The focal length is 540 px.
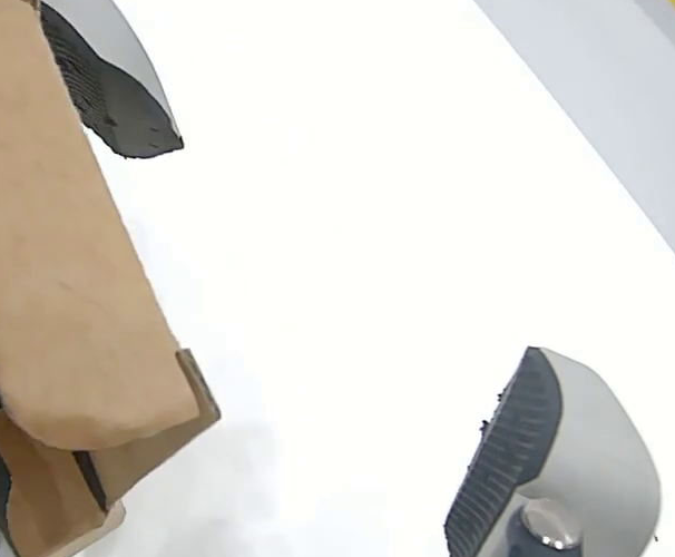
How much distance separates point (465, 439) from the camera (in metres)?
0.257

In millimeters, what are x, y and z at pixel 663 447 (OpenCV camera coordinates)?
(165, 88, 291)

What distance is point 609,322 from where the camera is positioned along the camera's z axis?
31.3 centimetres

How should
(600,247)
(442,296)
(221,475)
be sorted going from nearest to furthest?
(221,475) → (442,296) → (600,247)

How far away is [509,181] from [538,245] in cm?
4.3

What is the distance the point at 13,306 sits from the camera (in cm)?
7.7

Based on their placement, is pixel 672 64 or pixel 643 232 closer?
pixel 643 232

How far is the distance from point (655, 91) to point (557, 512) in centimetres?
169.2

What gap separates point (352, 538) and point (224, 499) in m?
0.057

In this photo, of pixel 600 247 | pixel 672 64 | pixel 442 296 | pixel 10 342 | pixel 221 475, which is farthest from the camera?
pixel 672 64

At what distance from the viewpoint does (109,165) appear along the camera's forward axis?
10.16 inches

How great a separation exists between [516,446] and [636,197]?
1394mm

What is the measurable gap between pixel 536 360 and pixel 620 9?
184.0cm

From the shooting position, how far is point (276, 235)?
0.887 ft

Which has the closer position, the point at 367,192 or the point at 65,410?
the point at 65,410

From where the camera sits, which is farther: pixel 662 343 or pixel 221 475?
pixel 662 343

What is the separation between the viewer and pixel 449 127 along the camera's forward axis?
338 millimetres

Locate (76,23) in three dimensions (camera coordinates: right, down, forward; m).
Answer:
(-0.049, -0.047, 0.096)

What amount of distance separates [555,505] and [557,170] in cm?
30.2

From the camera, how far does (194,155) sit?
0.903 feet

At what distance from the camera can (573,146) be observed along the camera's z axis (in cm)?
36.3

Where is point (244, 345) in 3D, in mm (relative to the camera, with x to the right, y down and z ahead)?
(-46, 33, 241)

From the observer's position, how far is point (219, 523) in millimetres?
207
